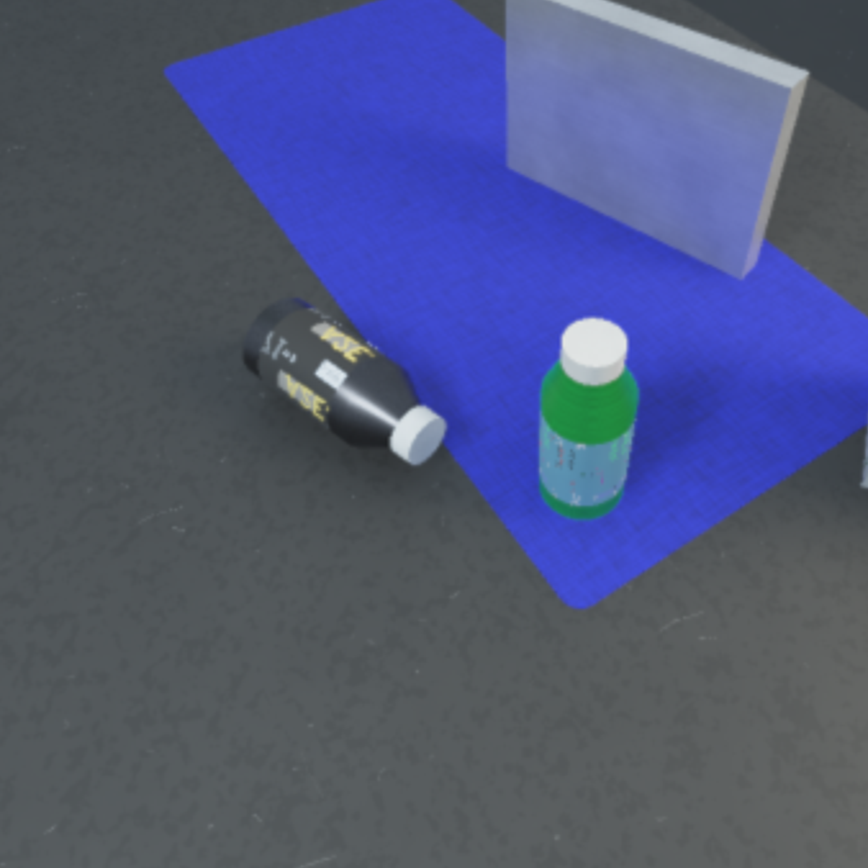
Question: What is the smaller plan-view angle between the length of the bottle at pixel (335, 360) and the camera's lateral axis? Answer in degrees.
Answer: 43

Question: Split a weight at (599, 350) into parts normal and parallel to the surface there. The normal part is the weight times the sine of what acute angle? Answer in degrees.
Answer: 89

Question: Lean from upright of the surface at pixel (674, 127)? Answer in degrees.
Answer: 0

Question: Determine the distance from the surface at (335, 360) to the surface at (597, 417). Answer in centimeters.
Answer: 16.0

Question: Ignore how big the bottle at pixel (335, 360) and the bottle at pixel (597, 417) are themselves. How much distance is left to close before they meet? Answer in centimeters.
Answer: 5.6

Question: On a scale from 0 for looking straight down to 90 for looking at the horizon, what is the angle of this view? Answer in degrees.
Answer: 36

